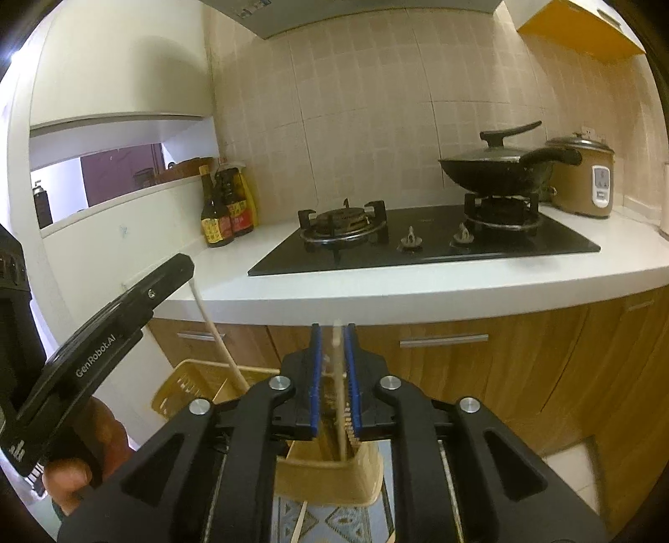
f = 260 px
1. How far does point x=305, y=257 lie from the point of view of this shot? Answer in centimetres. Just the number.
51.8
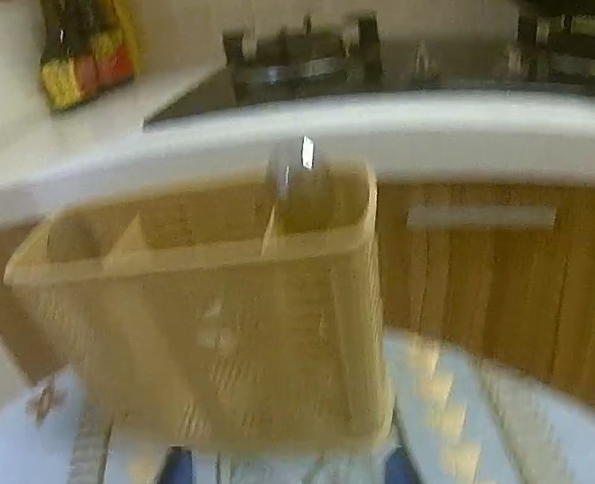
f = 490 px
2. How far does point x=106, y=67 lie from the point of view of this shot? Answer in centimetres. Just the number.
85.4
